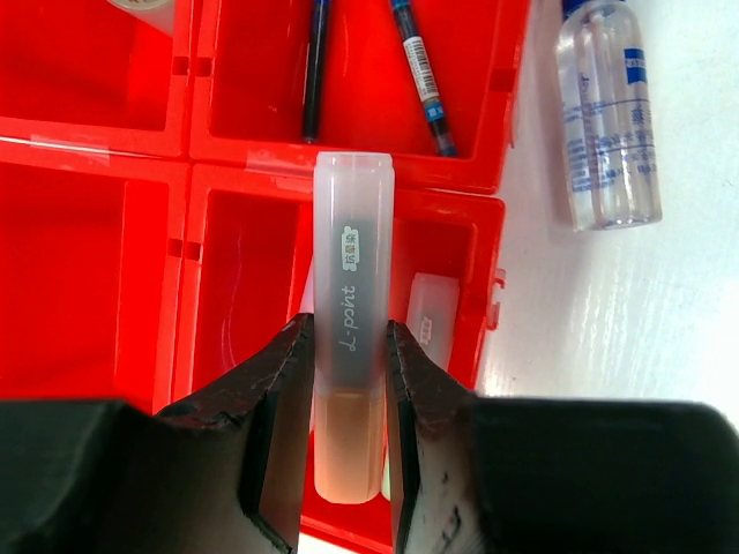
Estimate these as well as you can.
[INFO] finger-to-shiny red plastic four-bin block at pixel (156,231) gap: 18.6 cm
[INFO] the pale capped marker at pixel (430,317) left or right of hand: right
[INFO] jaw tips to the pale capped marker at pixel (430,317) forward along the approach axis: 4.1 cm
